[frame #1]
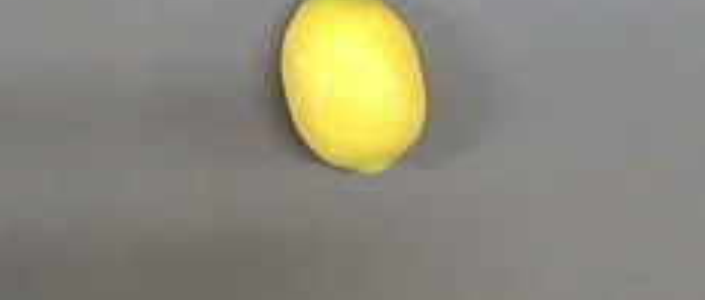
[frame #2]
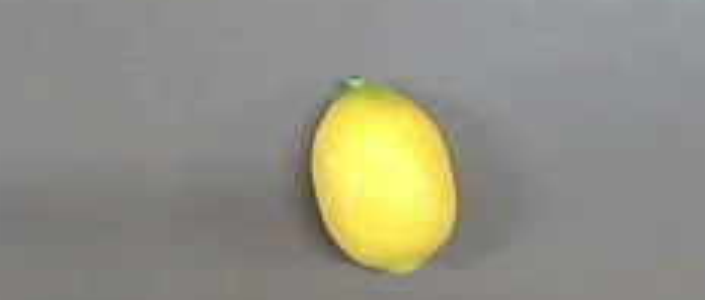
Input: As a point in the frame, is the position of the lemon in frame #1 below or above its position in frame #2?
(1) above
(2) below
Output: 1
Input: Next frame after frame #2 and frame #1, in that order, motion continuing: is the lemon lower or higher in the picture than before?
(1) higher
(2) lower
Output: 1
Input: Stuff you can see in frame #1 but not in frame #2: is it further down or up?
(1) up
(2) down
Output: 2
